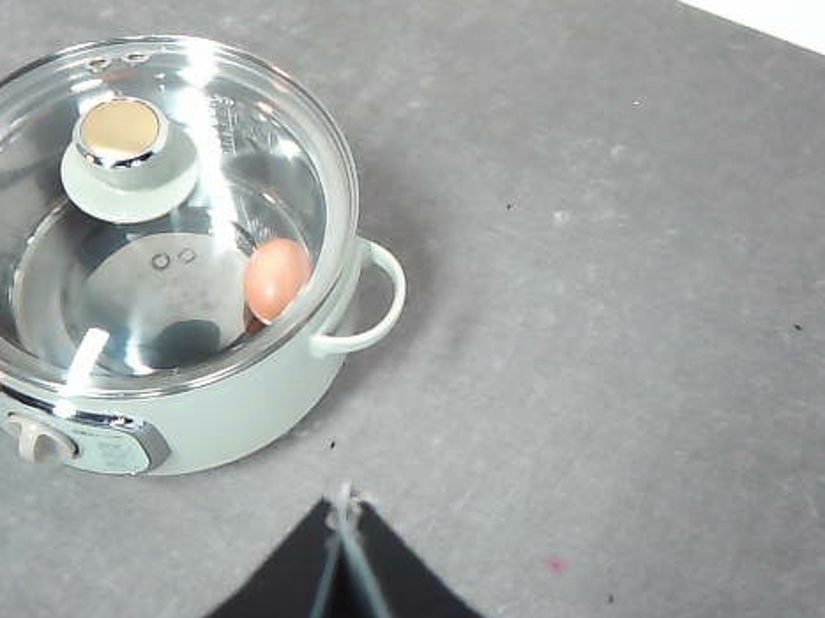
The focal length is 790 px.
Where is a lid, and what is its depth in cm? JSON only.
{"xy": [133, 207], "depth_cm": 39.2}
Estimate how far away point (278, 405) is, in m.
0.449
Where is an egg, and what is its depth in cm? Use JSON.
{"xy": [278, 274], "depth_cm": 47.6}
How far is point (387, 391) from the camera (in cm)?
54.0
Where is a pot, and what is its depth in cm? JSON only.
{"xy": [212, 421], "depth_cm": 42.2}
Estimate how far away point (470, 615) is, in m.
0.090
